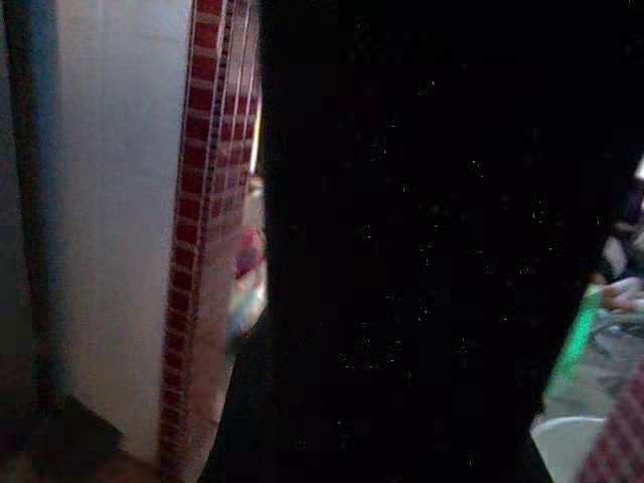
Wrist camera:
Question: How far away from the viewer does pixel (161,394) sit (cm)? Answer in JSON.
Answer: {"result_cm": 89.0}

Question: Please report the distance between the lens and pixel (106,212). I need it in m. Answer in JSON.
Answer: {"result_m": 0.808}

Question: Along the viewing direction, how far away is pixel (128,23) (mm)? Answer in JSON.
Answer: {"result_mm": 667}

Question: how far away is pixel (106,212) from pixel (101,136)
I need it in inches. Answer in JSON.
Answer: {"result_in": 5.8}

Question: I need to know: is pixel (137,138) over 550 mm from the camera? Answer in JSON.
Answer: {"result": true}

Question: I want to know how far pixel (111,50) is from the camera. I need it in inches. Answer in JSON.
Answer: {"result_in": 27.3}

